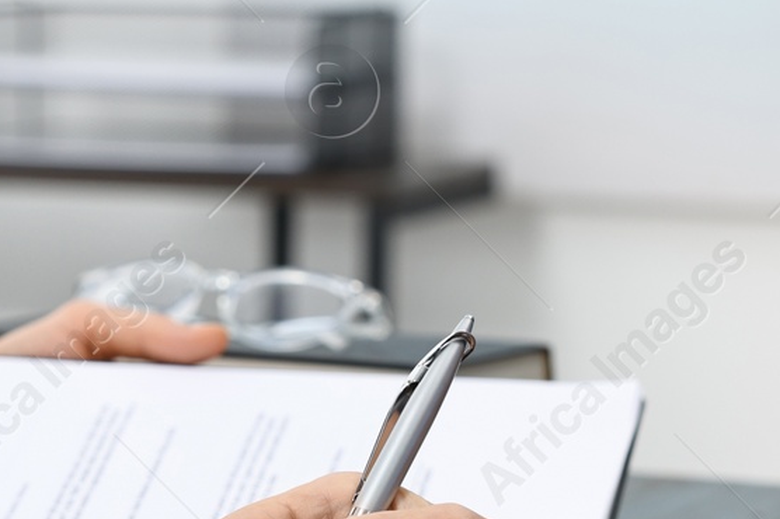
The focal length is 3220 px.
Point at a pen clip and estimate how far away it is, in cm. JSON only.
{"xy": [414, 387], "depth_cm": 91.1}
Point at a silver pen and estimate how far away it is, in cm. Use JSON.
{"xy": [378, 487], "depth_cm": 89.5}
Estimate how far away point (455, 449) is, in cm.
102.1
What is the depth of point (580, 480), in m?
0.996
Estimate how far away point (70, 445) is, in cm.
105.0
